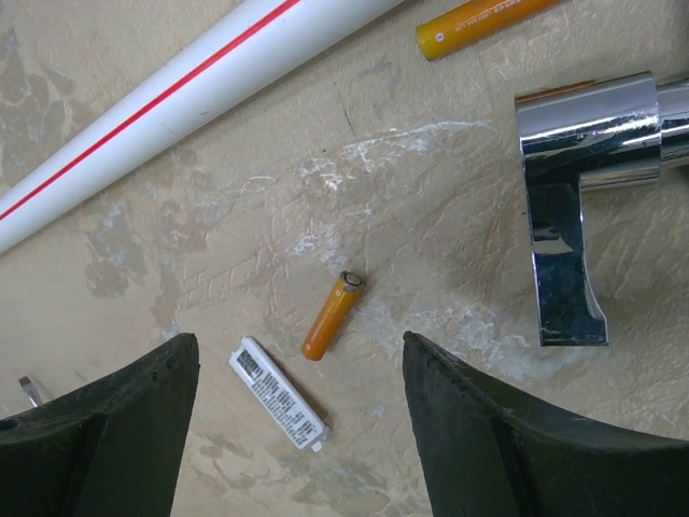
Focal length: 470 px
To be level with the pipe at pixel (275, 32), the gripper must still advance 0.06 metres.
